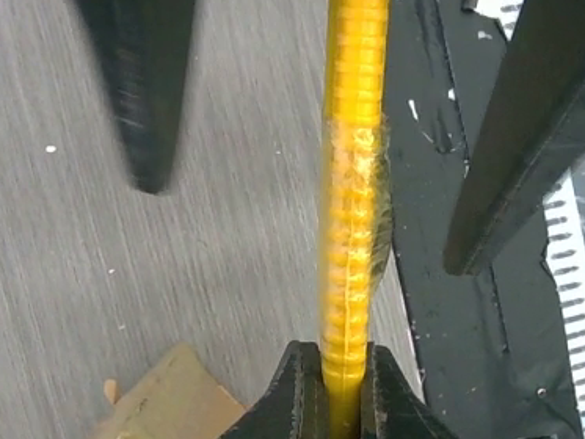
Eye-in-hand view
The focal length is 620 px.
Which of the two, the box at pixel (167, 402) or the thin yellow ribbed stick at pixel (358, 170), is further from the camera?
The box
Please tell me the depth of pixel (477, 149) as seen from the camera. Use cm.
12.2 centimeters
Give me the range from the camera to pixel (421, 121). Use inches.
15.7 inches
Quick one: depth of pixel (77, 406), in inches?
14.9 inches
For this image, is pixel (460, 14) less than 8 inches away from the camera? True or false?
False
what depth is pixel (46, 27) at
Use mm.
394 millimeters
